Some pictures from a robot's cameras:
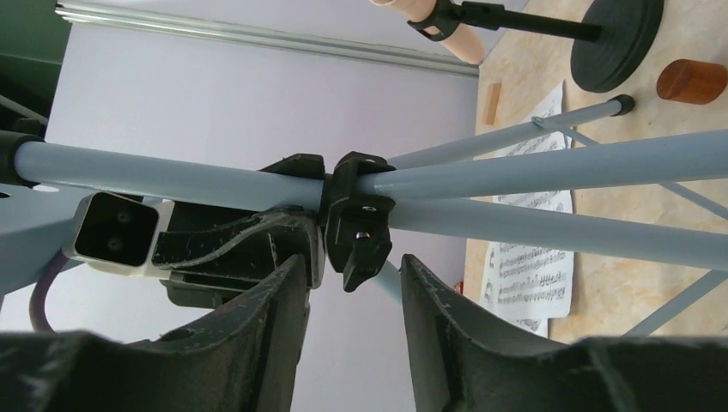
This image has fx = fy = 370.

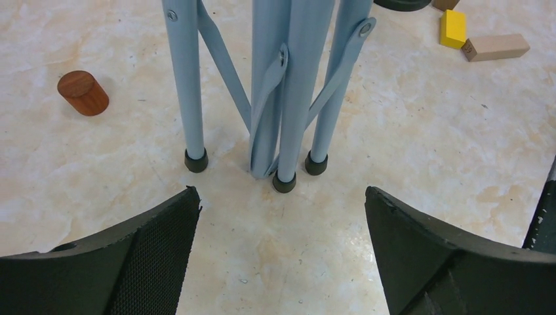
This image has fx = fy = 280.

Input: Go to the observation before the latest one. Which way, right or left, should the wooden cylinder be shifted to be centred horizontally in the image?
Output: left
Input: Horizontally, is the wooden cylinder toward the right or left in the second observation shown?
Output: left
